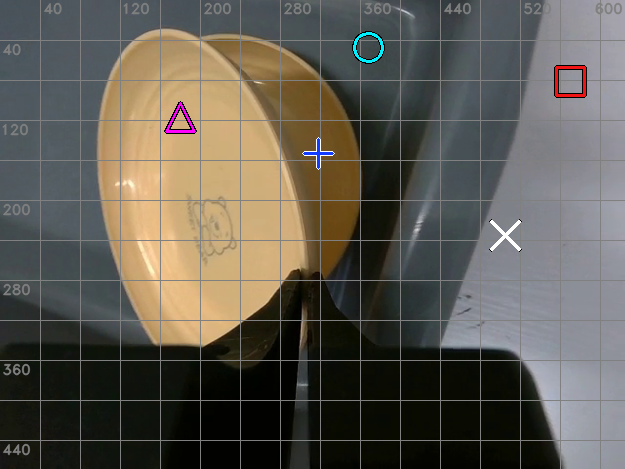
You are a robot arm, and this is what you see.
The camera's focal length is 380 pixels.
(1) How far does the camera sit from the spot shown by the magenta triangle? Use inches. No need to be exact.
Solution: 8 in
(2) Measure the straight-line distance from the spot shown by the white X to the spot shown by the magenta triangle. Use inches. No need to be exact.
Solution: 9 in
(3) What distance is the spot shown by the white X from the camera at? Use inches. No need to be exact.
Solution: 11 in
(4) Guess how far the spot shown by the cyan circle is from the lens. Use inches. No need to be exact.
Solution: 11 in
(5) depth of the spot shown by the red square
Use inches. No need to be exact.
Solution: 10 in
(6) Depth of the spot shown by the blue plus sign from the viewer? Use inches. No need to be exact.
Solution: 10 in
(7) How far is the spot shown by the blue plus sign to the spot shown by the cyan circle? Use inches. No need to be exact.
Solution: 3 in
